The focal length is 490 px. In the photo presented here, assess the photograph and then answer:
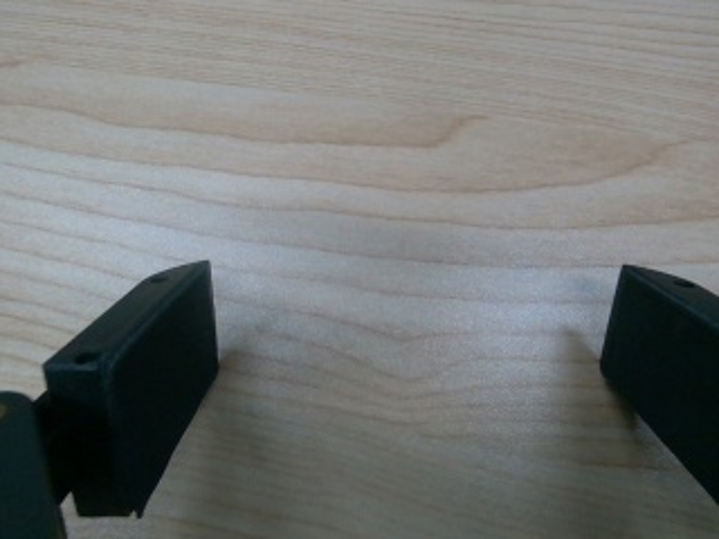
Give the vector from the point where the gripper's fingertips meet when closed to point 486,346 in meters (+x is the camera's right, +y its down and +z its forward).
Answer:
(0.024, 0.014, 0.016)

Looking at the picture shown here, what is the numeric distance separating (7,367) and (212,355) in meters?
0.071

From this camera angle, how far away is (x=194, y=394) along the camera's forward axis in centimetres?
8.9

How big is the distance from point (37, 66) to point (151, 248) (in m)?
0.085

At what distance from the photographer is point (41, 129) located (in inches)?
6.14

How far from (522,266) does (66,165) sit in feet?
0.462

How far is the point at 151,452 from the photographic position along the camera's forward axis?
2.98 inches

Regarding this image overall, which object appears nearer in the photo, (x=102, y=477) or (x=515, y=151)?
(x=102, y=477)

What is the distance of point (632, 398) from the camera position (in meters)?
0.093

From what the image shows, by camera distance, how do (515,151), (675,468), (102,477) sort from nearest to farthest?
(102,477) < (675,468) < (515,151)

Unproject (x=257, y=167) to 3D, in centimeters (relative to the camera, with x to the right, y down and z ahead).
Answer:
(-3.1, -3.1, 14.9)

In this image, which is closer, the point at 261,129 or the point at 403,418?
the point at 403,418

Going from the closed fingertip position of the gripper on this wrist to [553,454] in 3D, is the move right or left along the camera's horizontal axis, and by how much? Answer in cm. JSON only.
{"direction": "right", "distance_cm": 3.9}

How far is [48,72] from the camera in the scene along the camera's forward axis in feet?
0.539

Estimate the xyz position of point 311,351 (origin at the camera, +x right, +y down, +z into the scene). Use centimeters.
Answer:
(-1.3, 2.2, 12.9)

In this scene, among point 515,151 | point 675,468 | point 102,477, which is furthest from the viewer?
point 515,151

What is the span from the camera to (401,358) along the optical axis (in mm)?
128

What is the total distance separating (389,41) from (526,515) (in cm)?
14.9

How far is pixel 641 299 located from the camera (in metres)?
0.088

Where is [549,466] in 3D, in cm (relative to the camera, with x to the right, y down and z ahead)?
(4.6, 4.8, 11.8)

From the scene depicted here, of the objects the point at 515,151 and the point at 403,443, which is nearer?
the point at 403,443

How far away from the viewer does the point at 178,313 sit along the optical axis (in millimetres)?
83

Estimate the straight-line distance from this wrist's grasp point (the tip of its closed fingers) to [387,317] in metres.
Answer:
0.020

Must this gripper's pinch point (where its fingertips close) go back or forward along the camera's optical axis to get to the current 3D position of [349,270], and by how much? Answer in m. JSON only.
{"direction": "forward", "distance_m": 0.024}

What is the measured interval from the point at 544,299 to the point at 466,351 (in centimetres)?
2.7

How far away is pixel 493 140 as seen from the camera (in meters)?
0.152

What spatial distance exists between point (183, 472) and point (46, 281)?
0.068 metres
